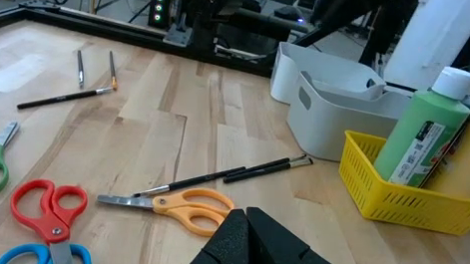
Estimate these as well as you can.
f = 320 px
[request] Which of the green bottle at <435, 116> or the scissors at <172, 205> survives longer if the picture is cropped downward from its top?
[reply] The scissors.
[request] Answer false or true: the scissors is to the left of the green bottle at <435, 116>.
[reply] True.
[request] Told to pick the object farther right in the photo, which should the robot choose: the green bottle at <435, 116> or the scissors?
[reply] The green bottle.
[request] Cropping slivers off the image's upper edge, which object is lost sooner, the green bottle at <435, 116> or the scissors?
[reply] The green bottle.
[request] If an object at the centre and the yellow tray at <404, 205> were listed from right to left, would the yellow tray at <404, 205> be listed before or after the centre object?
[reply] Before.
[request] Suppose the planner flips the frame vertically. Which side, left or right, holds the yellow tray at <404, 205>?
[reply] Right.
